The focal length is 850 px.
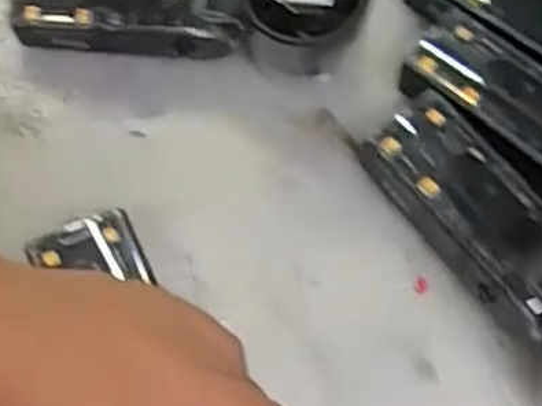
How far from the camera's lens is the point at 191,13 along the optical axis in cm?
38.6

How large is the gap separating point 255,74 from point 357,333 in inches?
5.18

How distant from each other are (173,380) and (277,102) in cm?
17.0

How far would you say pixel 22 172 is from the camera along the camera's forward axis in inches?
15.00

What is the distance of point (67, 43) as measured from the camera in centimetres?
40.3

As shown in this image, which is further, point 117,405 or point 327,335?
point 327,335

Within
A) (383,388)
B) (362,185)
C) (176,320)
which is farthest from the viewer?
(362,185)

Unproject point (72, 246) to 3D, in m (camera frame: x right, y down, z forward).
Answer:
(-0.082, 0.018, 0.349)

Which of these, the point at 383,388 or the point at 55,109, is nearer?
the point at 383,388

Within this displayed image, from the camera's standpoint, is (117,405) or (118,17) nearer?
(117,405)

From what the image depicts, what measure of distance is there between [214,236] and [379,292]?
7.6 centimetres

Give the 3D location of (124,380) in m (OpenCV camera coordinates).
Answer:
(-0.047, 0.056, 0.273)

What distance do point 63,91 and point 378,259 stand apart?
170 mm

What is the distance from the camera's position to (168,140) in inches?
15.54

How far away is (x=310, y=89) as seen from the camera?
41.1 centimetres

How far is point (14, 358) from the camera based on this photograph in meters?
0.279

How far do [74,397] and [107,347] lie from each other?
1.9cm

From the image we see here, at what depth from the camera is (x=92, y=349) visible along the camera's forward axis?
0.281 m

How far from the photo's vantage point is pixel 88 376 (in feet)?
0.900

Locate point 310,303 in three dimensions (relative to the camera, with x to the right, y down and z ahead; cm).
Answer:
(1.7, 4.3, 37.1)

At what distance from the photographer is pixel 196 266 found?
0.373 metres

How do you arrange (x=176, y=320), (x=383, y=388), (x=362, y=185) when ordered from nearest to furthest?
(x=176, y=320), (x=383, y=388), (x=362, y=185)

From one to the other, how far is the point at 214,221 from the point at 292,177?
1.70 inches
